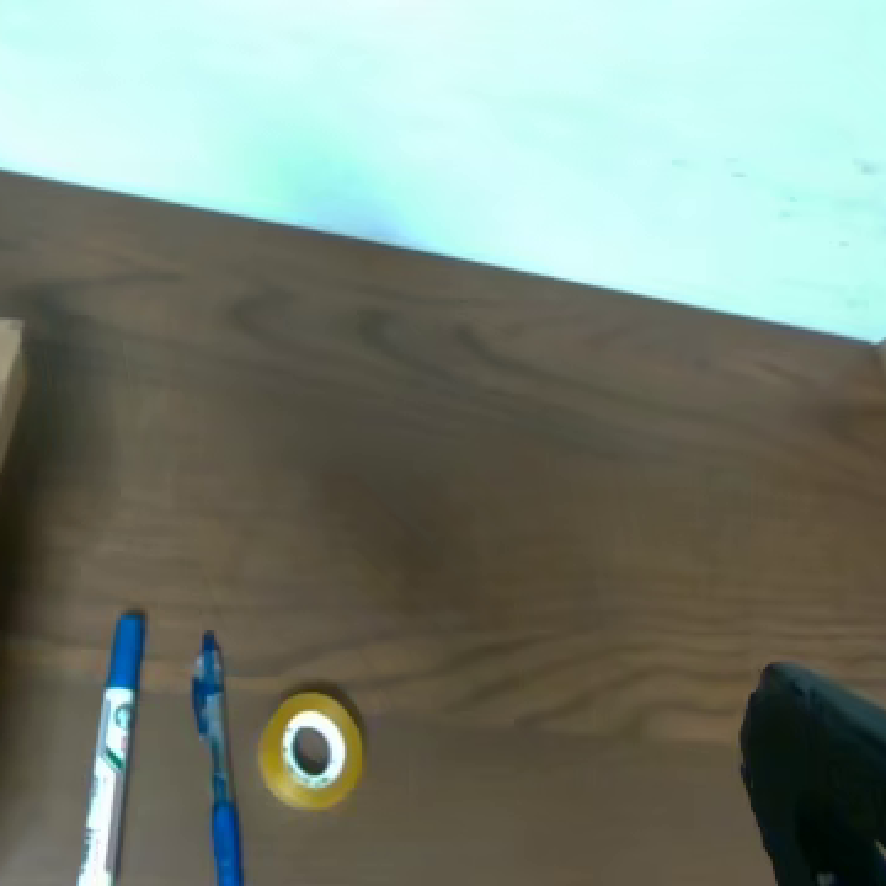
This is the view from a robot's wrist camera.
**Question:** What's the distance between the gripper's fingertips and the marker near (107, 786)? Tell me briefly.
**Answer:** Estimated at 0.353 meters.

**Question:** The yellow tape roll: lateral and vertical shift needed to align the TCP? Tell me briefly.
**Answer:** Roughly 0.019 meters to the left and 0.267 meters down.

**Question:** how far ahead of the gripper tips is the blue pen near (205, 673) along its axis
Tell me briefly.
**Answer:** 0.276 meters along the approach axis.

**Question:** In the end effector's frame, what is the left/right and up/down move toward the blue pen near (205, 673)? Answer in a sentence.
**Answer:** The gripper should go 0.082 meters to the left and 0.230 meters down.

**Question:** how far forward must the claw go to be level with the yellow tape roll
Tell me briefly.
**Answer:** Roughly 0.230 meters.

